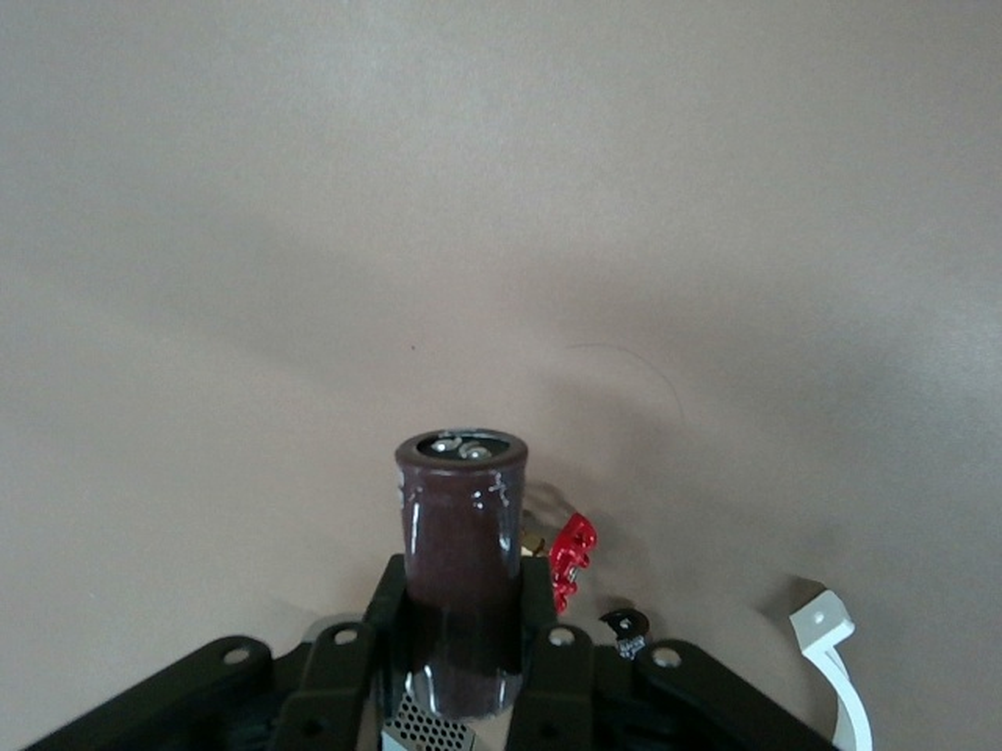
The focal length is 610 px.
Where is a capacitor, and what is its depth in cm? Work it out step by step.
Location: (461, 476)
Opposite edges: (461, 429), (461, 720)
Size in pixels = 720 - 429 = 291 px
Physical size ≈ 6.6 cm
Distance = focal length * physical size / size in pixels = 610 * 6.6 / 291 = 13.8 cm
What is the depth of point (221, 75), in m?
0.275
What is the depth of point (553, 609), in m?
0.131
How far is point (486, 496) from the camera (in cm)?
12.9
